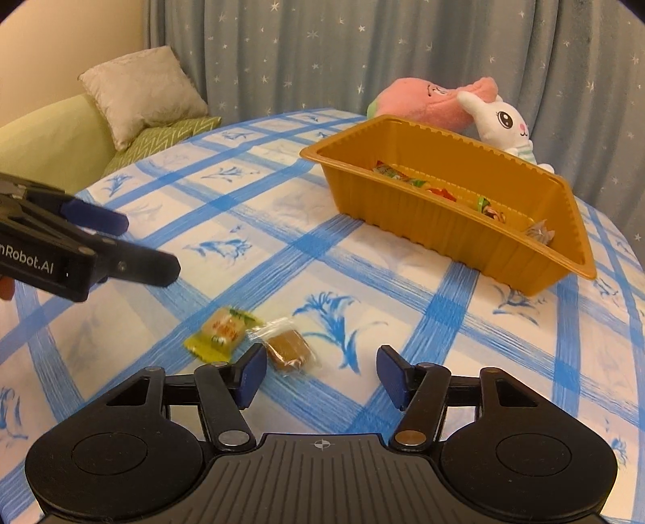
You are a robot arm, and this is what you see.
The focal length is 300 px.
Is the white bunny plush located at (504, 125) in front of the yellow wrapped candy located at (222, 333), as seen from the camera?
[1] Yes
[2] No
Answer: 2
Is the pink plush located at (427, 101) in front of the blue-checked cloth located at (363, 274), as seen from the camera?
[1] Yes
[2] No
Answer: 2
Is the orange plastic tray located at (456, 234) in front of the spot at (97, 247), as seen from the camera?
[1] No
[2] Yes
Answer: 1
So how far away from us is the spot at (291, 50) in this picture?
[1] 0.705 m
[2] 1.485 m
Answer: 1
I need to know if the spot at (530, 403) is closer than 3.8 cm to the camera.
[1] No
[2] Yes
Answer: 1
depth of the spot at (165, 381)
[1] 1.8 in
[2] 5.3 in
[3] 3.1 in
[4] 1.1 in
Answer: 3
